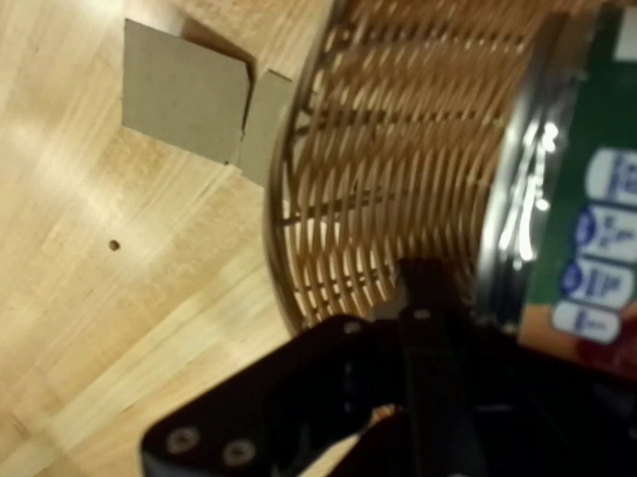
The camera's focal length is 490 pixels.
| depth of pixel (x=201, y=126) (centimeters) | 20.0 |
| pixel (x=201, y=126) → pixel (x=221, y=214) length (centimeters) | 3.9 |
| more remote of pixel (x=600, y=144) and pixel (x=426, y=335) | pixel (x=426, y=335) |
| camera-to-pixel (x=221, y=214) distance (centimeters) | 21.5 |
